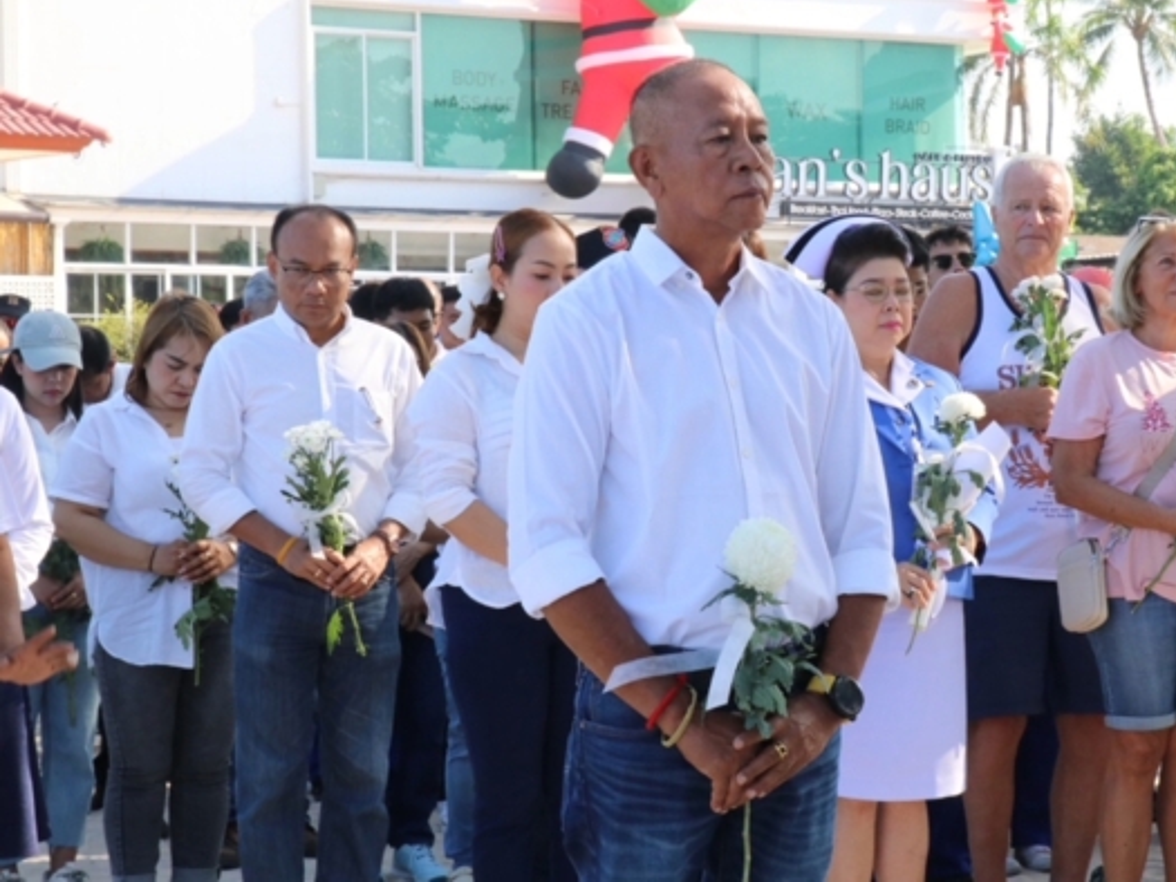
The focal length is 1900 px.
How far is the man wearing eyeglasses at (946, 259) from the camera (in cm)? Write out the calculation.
Edges: (933, 229), (933, 286)
True span ≈ 29.0 cm
Span in pixels = 286 − 229 = 57 px
Depth = focal length × true span ÷ span in pixels = 1900 × 29.0 ÷ 57 = 966.7 cm
